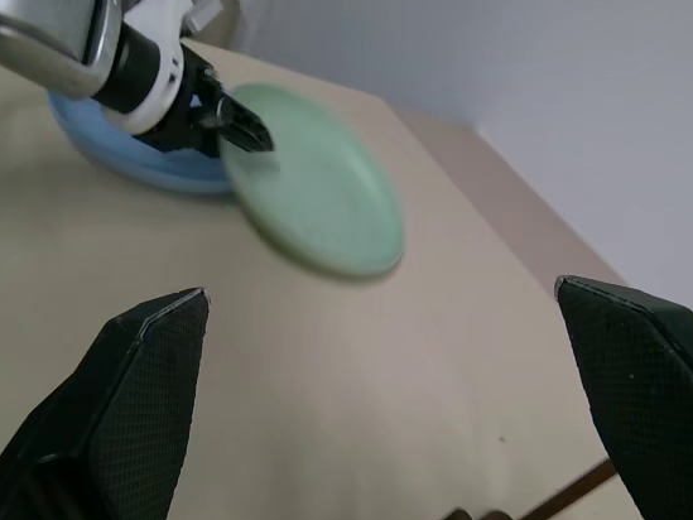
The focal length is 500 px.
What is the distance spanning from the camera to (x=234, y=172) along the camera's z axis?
1.181ft

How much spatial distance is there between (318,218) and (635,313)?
359 mm

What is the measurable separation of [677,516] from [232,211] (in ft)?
1.158

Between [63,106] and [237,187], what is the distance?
13.8 cm

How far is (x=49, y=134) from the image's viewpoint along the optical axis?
36.1 cm

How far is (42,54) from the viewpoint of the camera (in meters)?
0.225

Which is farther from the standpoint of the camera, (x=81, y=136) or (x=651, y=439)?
(x=81, y=136)

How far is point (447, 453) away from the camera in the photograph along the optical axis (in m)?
0.298

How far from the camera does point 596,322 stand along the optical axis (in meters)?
0.088

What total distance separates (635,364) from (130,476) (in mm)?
75

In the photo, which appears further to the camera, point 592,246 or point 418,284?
point 592,246

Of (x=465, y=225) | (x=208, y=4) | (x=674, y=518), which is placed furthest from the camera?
(x=465, y=225)

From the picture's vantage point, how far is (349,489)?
25.2cm

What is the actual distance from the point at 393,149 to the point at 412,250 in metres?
0.223

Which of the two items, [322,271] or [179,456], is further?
[322,271]

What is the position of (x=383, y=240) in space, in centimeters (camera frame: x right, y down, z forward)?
(3.2, -1.7, 44.9)

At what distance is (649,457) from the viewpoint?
73 millimetres

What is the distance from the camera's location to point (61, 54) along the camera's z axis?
0.757 ft

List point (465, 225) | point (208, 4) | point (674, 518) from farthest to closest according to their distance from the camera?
point (465, 225) → point (208, 4) → point (674, 518)

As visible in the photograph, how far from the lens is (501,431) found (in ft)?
1.093

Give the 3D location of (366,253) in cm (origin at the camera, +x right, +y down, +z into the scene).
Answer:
(1.7, -0.6, 42.2)

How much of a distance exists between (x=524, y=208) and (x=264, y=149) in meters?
0.424

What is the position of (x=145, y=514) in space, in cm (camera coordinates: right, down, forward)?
(-2.8, 3.6, 6.8)
